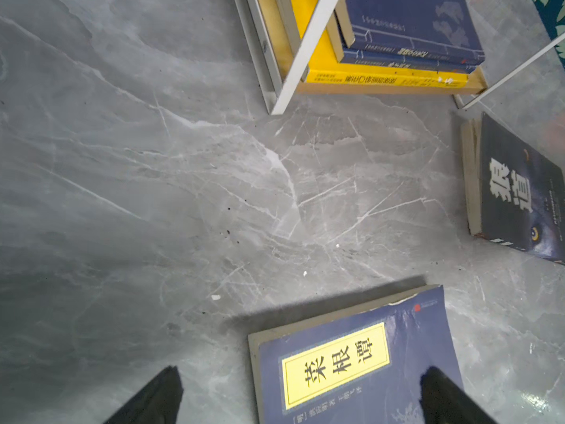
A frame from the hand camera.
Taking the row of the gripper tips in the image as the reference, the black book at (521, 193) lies above it.
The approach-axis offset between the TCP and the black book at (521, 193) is 273 mm.
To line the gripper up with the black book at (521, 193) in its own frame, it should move 288 mm right and 30 mm down.
